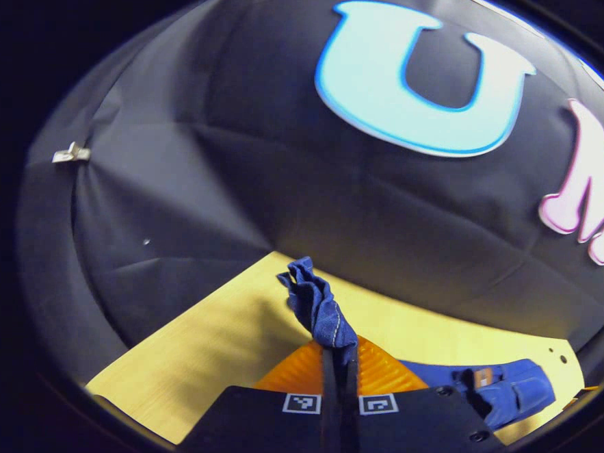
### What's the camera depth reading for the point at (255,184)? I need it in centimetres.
40.3

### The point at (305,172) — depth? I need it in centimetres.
34.7

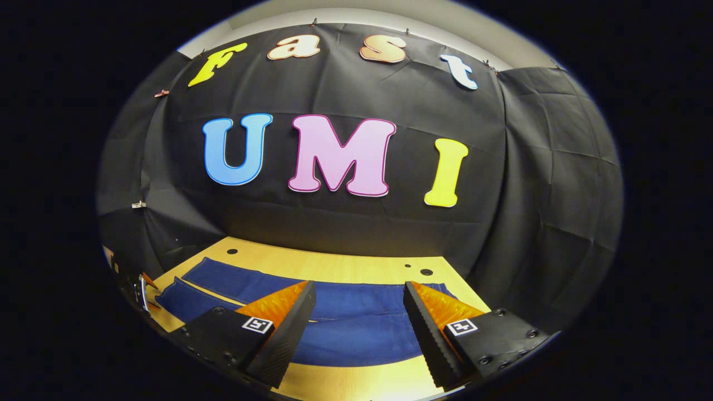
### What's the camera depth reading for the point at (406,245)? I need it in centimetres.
73.4

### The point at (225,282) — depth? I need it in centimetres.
40.1

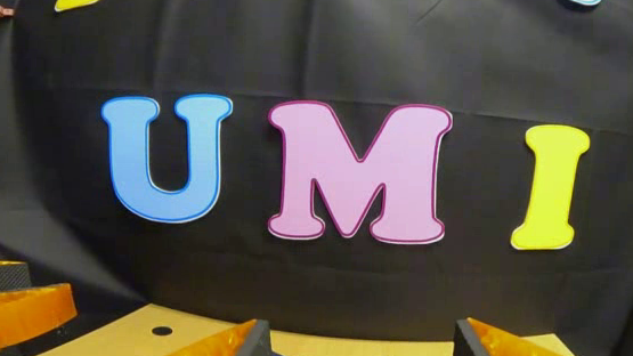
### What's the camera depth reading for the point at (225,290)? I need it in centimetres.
80.5

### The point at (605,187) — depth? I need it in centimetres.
63.3

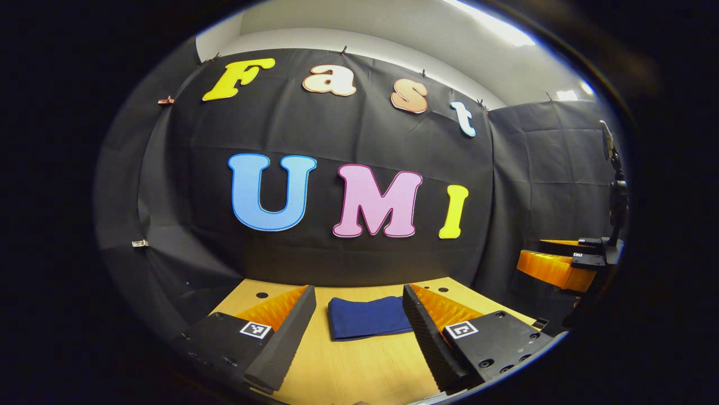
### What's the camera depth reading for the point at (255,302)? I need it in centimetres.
53.6

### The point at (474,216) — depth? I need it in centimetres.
86.8

